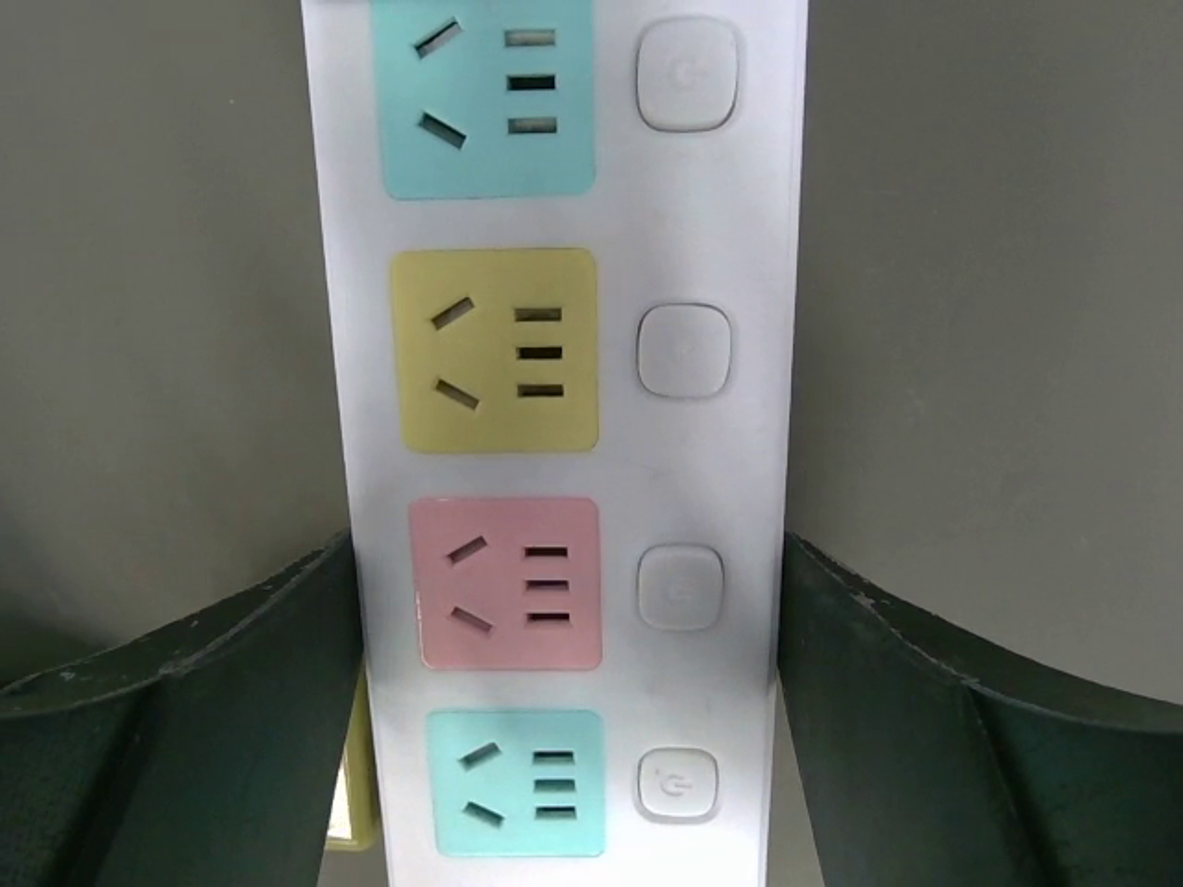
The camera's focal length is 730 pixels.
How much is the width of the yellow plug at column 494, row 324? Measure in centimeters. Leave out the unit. 3.4
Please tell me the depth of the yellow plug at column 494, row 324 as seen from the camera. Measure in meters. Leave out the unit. 0.120
